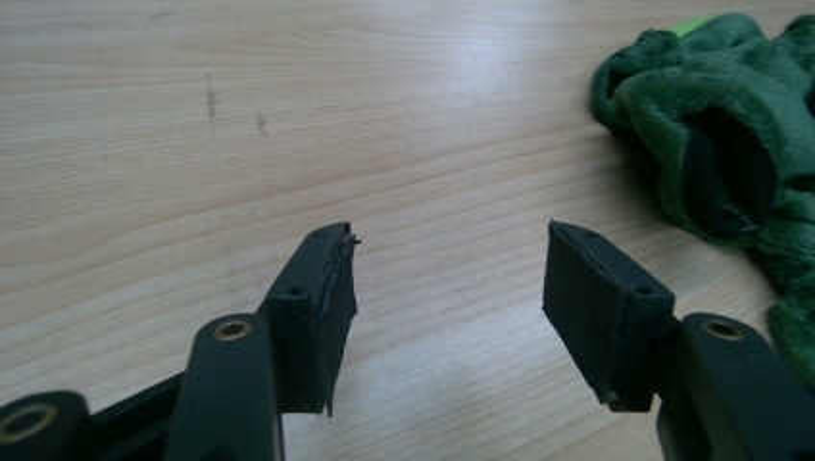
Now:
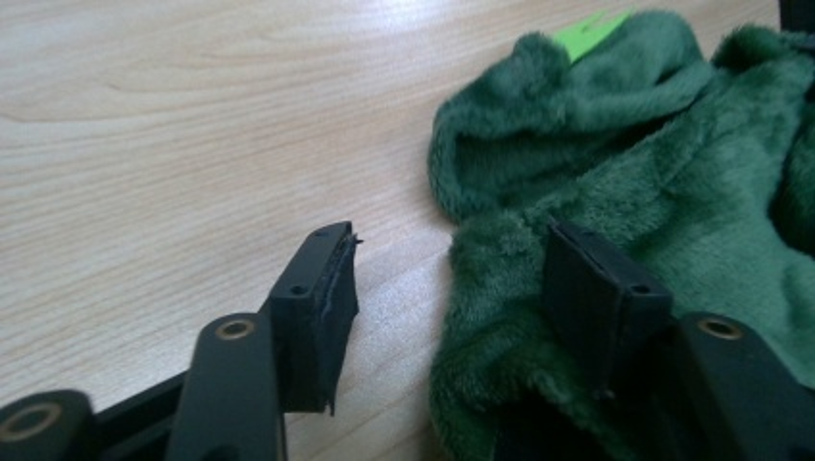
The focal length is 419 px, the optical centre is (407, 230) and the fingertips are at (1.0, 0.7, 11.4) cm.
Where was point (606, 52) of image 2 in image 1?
[699, 33]
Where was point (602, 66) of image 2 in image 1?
[698, 39]
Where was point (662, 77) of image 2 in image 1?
[734, 43]
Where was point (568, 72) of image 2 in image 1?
[677, 42]
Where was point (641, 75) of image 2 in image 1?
[721, 42]
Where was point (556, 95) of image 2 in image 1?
[671, 52]
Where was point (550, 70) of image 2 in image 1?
[667, 41]
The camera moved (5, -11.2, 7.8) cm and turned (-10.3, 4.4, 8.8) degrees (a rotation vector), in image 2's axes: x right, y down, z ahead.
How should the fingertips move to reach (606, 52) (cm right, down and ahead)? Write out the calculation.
In image 1: (699, 33)
Lens distortion: small
Corrected for the turn = (699, 33) rotated by (10.3, -4.4, -8.8) degrees = (643, -101)
Shift in y = -101 - 52 = -153 px
Pixels from centre = -101 - 230 = -331 px
Depth = (focal length * move down - pixels from centre * move ahead) / shift = (419 * (-11.2) - (-331) * 7.8) / (-153) = (-4692.8 - (-2581.8)) / (-153) = -2111 / (-153) = 13.8 cm
Right of the camera = (x - centre x) * depth / focal length = (606 - 407) * 13.8 / 419 = 6.6 cm
Down from the camera = (y - centre y) * depth / focal length = (52 - 230) * 13.8 / 419 = -5.9 cm
Offset = (right, down, depth) - fingertips = (6.6, -5.9, 13.8) - (1.0, 0.7, 11.4) = (5.6, -6.6, 2.4) cm
Would closing now pinch that exact spot? no
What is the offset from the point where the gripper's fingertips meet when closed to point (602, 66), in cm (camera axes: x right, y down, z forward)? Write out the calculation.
In image 1: (698, 39)
Lens distortion: small
Corrected for the turn = (698, 39) rotated by (10.3, -4.4, -8.8) degrees = (642, -93)
Shift in y = -93 - 66 = -159 px
Pixels from centre = -93 - 230 = -323 px
Depth = (focal length * move down - pixels from centre * move ahead) / shift = (419 * (-11.2) - (-323) * 7.8) / (-159) = (-4692.8 - (-2519.4)) / (-159) = -2173.4 / (-159) = 13.7 cm
Right of the camera = (x - centre x) * depth / focal length = (602 - 407) * 13.7 / 419 = 6.4 cm
Down from the camera = (y - centre y) * depth / focal length = (66 - 230) * 13.7 / 419 = -5.4 cm
Offset = (right, down, depth) - fingertips = (6.4, -5.4, 13.7) - (1.0, 0.7, 11.4) = (5.4, -6.1, 2.3) cm
Would closing now pinch that exact spot? no
